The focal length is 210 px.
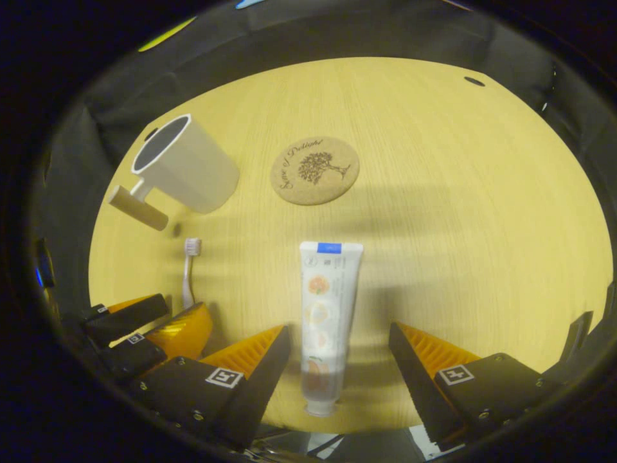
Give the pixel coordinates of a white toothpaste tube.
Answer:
[321,315]

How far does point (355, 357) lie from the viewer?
13.5 centimetres

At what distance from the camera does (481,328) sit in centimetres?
11.1

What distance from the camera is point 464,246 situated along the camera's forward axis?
0.460 feet

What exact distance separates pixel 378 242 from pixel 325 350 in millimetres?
107

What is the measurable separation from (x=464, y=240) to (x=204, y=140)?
0.818 ft

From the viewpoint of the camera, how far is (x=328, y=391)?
11.5 centimetres

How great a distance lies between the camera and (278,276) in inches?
6.83

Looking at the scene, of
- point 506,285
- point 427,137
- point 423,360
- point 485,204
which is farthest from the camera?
point 427,137

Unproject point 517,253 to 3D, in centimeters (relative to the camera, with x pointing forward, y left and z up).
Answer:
(12.0, -19.9, -2.2)

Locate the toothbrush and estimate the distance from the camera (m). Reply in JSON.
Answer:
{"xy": [189, 270], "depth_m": 0.199}

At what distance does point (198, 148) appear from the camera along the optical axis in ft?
0.47

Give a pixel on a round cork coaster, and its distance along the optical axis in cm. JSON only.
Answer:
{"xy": [314, 170], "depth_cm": 19.6}

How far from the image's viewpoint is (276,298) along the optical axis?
0.17 meters

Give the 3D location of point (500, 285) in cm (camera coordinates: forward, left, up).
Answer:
(11.8, -16.9, -5.5)

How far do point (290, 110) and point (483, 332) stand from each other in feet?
1.25

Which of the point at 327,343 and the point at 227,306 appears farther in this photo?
the point at 227,306

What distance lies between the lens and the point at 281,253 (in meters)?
0.18

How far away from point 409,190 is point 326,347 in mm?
167

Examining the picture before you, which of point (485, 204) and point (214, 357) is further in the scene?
point (485, 204)

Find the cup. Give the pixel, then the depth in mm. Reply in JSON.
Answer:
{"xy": [182, 164], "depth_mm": 137}
